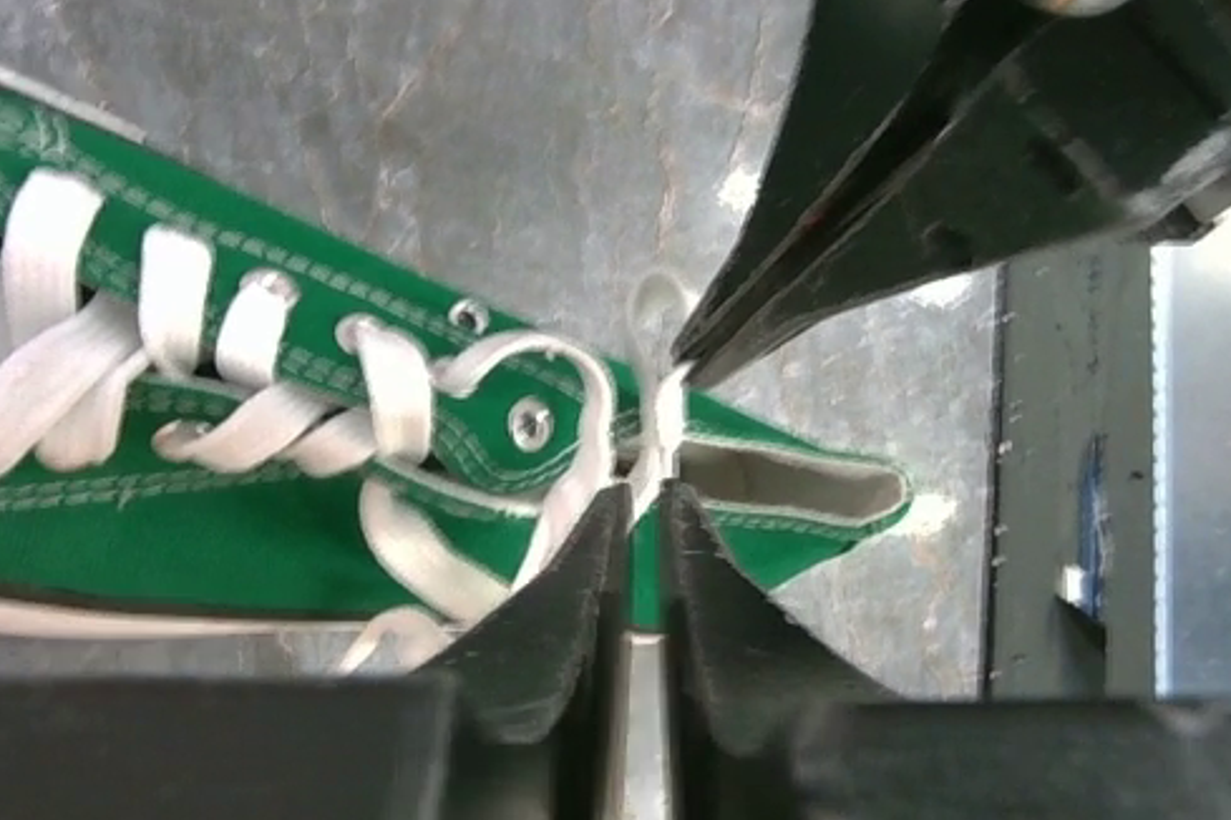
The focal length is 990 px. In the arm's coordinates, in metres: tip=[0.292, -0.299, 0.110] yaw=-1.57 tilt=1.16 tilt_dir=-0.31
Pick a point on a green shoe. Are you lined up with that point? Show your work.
Green shoe: at (144, 408)
Spot straight below the gripper: (642, 509)
Error right in the image ≈ -0.063 m
Error up in the image ≈ 0.017 m
Image right, in the arm's axes = (cos(yaw), sin(yaw)) = (cos(-1.57), sin(-1.57)) = (0.001, -1.000)
Image up, in the arm's axes = (-sin(yaw), cos(yaw)) = (1.000, 0.001)
Move = error right * image right + error up * image up = -0.063 * (0.001, -1.000) + 0.017 * (1.000, 0.001) = (0.017, 0.063) m
Goal = tip + move = (0.292, -0.299) + (0.017, 0.063) = (0.309, -0.236) m
Length of the move = sqrt(0.017^2 + 0.063^2) = 0.065 m
Lined up (within 0.02 m)? 0.065 >= 0.02, so no
